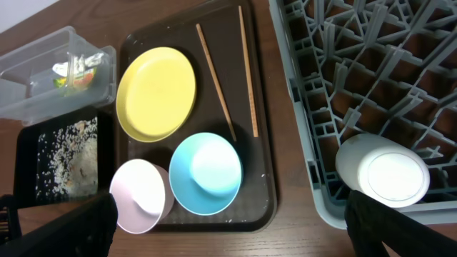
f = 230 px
Is the statement 'the white cup at <383, 170> is to the left of the gripper, as the camera sees it' true or false?
A) false B) true
Answer:
A) false
Looking through the wrist camera, on which side of the gripper would you find the white cup at <383, 170>: right or left?
A) right B) left
Answer:
A) right
